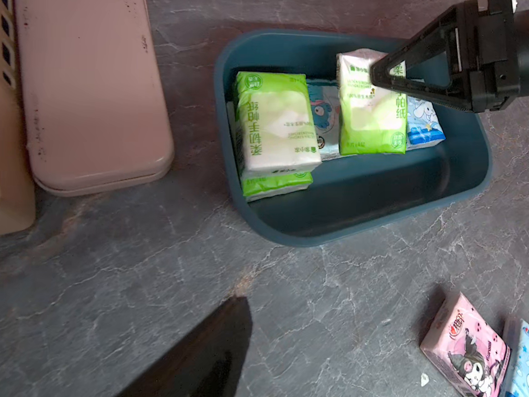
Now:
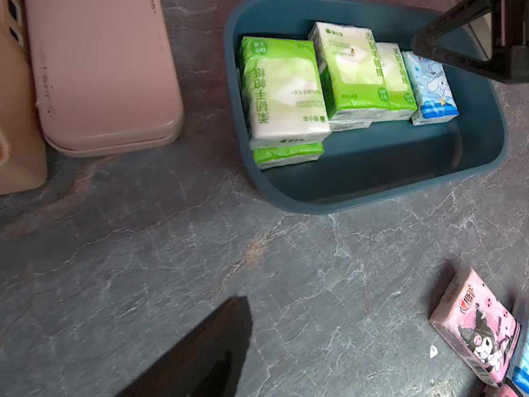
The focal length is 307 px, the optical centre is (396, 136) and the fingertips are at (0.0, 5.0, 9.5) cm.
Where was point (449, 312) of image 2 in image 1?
[439, 338]
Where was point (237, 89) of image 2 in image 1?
[225, 122]
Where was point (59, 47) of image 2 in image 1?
[52, 89]
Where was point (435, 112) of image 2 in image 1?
[422, 138]
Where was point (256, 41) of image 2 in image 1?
[250, 76]
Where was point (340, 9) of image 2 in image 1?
[327, 42]
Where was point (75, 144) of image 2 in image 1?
[64, 184]
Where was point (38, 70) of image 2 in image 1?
[30, 112]
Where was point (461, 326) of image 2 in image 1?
[451, 353]
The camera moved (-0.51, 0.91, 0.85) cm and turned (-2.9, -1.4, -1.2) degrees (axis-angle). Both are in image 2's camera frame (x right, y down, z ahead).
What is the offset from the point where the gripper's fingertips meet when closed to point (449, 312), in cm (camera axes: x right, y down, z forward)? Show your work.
Match in image 1: (439, 338)
Lens distortion: small
Corrected for the turn = (439, 338) rotated by (2.9, 1.4, 1.2) degrees = (441, 318)
Parallax in x = 441 - 449 = -8 px, too small to triangulate
Depth ≈ 25.4 cm
Right of the camera ≈ 4.4 cm
Down from the camera ≈ 13.6 cm
From the fingertips = (right, down, depth) - fingertips = (4.4, 13.6, 25.4) - (0.0, 5.0, 9.5) = (4.4, 8.6, 15.9) cm
Is that point where the fingertips would close? no
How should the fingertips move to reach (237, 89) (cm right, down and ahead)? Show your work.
Match in image 1: (225, 122)
Lens distortion: small, but non-square pixels can throw off triangulation
Depth ≈ 19.5 cm
Right of the camera ≈ -10.1 cm
Down from the camera ≈ -2.8 cm
From the fingertips = (right, down, depth) - fingertips = (-10.1, -2.8, 19.5) - (0.0, 5.0, 9.5) = (-10.1, -7.8, 10.0) cm
Is that point where the fingertips would close? no
